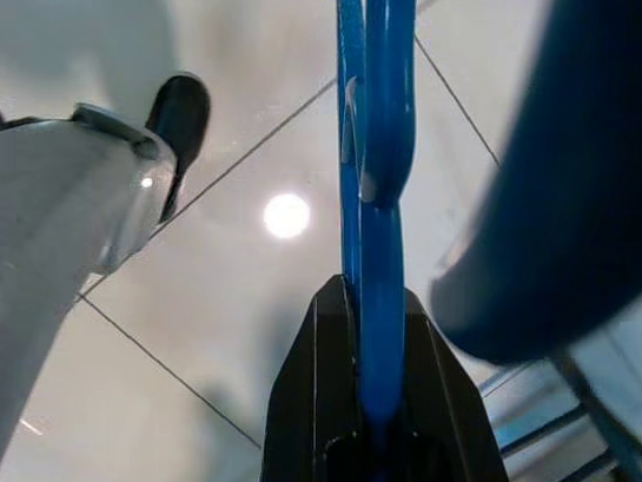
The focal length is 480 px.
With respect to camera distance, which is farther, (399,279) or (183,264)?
(183,264)

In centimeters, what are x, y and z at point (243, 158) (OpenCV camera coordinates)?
(-10.8, -11.5, 65.9)

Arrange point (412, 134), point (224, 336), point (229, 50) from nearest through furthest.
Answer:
point (412, 134), point (229, 50), point (224, 336)

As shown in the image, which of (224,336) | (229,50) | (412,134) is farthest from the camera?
(224,336)

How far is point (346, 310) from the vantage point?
0.285 ft

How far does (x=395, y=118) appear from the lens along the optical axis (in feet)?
0.195

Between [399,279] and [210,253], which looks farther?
[210,253]

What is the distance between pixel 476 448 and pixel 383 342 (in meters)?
0.019

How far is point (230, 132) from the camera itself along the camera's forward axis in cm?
64.4

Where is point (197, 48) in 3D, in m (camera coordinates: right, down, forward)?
(-0.158, -0.245, 0.597)

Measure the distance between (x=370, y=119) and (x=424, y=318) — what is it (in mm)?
40

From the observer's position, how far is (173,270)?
0.706 metres

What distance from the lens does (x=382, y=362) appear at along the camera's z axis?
70 millimetres

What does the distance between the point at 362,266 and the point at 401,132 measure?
0.020 metres

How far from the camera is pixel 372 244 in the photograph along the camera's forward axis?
0.223 ft

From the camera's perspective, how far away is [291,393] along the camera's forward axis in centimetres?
7.2

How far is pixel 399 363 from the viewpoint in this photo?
0.071 m

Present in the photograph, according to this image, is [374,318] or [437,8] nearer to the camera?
[374,318]

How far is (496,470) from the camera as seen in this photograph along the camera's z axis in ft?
0.213

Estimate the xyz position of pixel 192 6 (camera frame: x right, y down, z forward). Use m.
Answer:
(-0.159, -0.290, 0.576)

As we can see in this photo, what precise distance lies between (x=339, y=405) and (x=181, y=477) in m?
0.944
